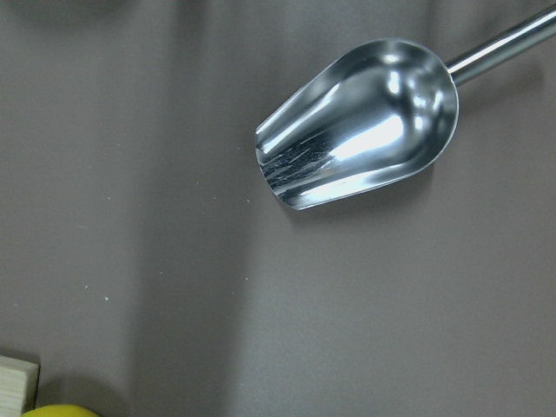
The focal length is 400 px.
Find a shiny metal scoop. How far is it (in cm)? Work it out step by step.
Position in the image: (373, 119)
Endpoints: (390, 39), (434, 160)
Apparent span = sqrt((434 - 390)^2 + (160 - 39)^2) = 129 px
Real span: about 8.8 cm
Depth = focal length * real span / apparent span = 400 * 8.8 / 129 = 27.3 cm
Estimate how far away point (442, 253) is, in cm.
31.4
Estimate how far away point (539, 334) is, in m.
0.310
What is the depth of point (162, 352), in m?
0.331
